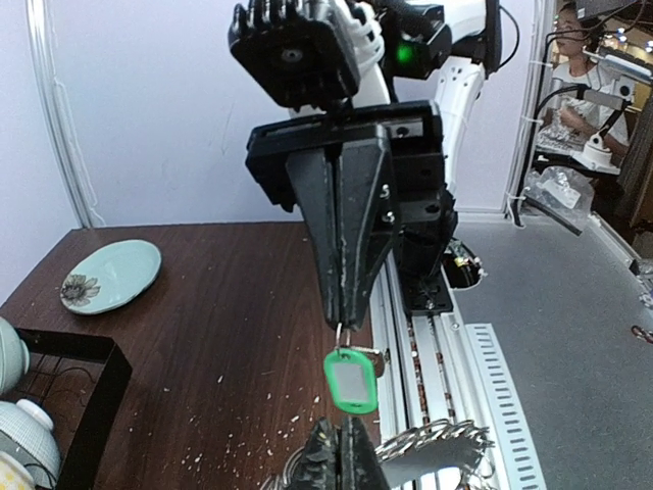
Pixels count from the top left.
Pixel (476, 167) is at a depth of 65 centimeters.
The camera's distance to pixel (545, 218) comes out to 67 centimeters.
The green plastic tag at pixel (351, 381) appears at a camera distance of 15 centimeters.
